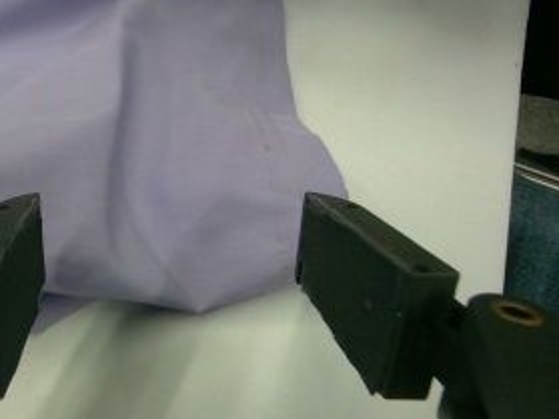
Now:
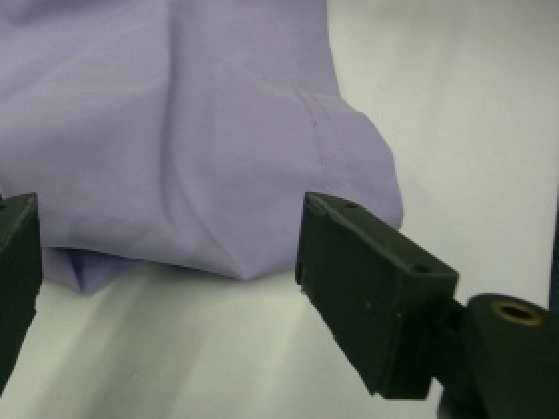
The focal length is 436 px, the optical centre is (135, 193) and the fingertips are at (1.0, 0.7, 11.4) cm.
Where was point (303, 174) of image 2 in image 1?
[255, 201]
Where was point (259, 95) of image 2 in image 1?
[214, 117]
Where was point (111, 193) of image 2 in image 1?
[52, 230]
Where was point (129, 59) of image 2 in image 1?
[79, 83]
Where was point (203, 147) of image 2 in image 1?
[156, 174]
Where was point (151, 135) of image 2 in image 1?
[98, 165]
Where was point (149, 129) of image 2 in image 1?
[96, 159]
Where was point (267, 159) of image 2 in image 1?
[220, 186]
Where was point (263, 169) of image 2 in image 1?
[216, 196]
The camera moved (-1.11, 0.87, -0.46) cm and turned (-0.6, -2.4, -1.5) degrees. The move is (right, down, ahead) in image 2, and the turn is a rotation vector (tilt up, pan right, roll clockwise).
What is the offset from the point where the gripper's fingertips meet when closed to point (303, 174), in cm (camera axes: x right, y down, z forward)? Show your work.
Same point in image 1: (255, 201)
Lens distortion: small
With the camera's turn undone = (255, 201) rotated by (0.6, 2.4, 1.5) degrees = (275, 200)
Parallax in x = 275 - 303 = -28 px
Pixels from centre = 275 - 135 = 140 px
Depth = (focal length * move right - pixels from centre * move ahead) / parallax = (436 * (-1.11) - 140 * (-0.46)) / (-28) = (-483.96 - (-64.4)) / (-28) = -419.56 / (-28) = 15.0 cm
Right of the camera = (x - centre x) * depth / focal length = (303 - 135) * 15.0 / 436 = 5.8 cm
Down from the camera = (y - centre y) * depth / focal length = (174 - 193) * 15.0 / 436 = -0.7 cm
Offset = (right, down, depth) - fingertips = (5.8, -0.7, 15.0) - (1.0, 0.7, 11.4) = (4.8, -1.4, 3.6) cm
Between the fingers? no
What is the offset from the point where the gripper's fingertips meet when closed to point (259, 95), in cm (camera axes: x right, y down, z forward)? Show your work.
Same point in image 1: (214, 117)
Lens distortion: small
With the camera's turn undone = (214, 117) rotated by (0.6, 2.4, 1.5) degrees = (235, 114)
Parallax in x = 235 - 259 = -24 px
Pixels from centre = 235 - 135 = 100 px
Depth = (focal length * move right - pixels from centre * move ahead) / parallax = (436 * (-1.11) - 100 * (-0.46)) / (-24) = (-483.96 - (-46)) / (-24) = -437.96 / (-24) = 18.2 cm
Right of the camera = (x - centre x) * depth / focal length = (259 - 135) * 18.2 / 436 = 5.2 cm
Down from the camera = (y - centre y) * depth / focal length = (95 - 193) * 18.2 / 436 = -4.1 cm
Offset = (right, down, depth) - fingertips = (5.2, -4.1, 18.2) - (1.0, 0.7, 11.4) = (4.2, -4.8, 6.8) cm
Between the fingers? no
